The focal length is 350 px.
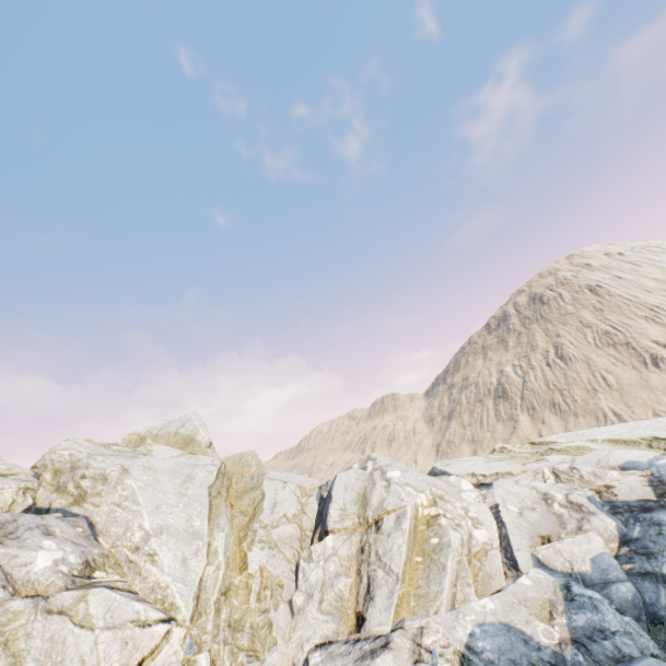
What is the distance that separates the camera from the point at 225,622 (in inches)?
423

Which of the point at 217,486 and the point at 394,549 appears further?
the point at 217,486

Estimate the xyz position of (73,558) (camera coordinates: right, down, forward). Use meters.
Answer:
(-7.84, 6.85, 10.53)

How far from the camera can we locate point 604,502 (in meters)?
15.6

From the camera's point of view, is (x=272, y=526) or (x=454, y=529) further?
(x=272, y=526)

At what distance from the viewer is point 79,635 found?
28.9 ft

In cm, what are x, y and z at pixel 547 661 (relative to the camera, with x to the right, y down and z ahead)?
(525, 805, 836)

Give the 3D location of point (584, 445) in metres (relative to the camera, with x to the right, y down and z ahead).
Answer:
(18.48, 8.33, 25.37)

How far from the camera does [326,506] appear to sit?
52.4ft

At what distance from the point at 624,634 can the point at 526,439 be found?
189 feet

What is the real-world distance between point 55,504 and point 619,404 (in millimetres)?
66510

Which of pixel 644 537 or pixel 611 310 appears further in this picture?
pixel 611 310

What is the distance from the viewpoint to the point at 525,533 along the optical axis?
1376 cm

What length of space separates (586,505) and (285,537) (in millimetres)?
13003

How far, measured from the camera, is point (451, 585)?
35.7ft

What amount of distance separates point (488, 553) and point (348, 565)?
5.18 meters

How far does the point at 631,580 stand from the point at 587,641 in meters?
4.73

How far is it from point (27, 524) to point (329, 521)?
10204 millimetres

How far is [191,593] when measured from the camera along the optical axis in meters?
10.5

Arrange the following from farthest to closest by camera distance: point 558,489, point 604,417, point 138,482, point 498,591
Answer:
1. point 604,417
2. point 558,489
3. point 138,482
4. point 498,591

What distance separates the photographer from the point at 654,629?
969 centimetres

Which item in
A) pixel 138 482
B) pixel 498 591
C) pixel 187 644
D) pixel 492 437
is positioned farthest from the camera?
pixel 492 437

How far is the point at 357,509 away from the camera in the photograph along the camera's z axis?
1472cm
